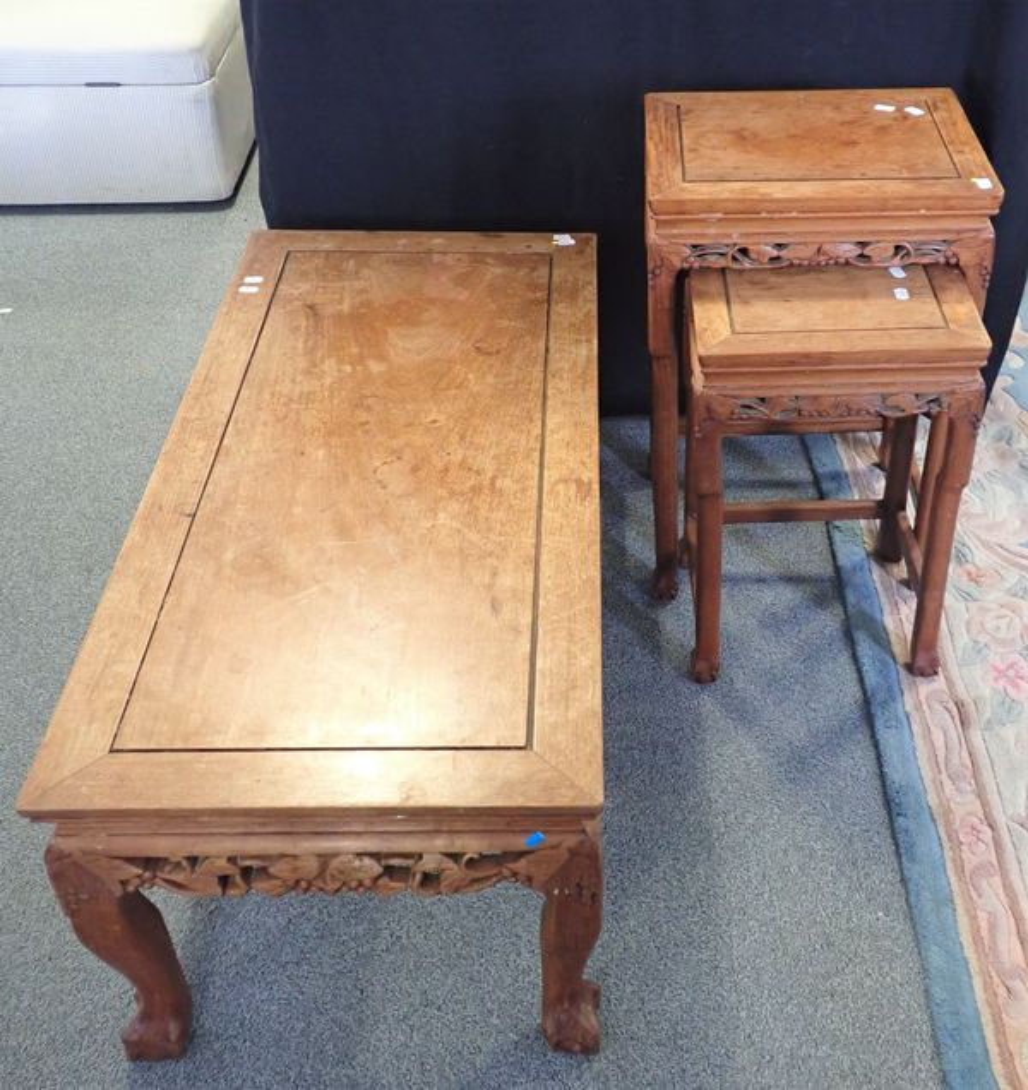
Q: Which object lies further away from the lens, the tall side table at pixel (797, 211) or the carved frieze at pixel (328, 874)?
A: the tall side table
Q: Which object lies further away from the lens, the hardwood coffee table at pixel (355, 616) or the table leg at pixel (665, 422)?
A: the table leg
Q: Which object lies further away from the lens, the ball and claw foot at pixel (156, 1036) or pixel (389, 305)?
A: pixel (389, 305)
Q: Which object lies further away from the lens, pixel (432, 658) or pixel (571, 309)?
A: pixel (571, 309)
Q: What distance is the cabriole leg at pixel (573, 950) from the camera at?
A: 1.85 metres
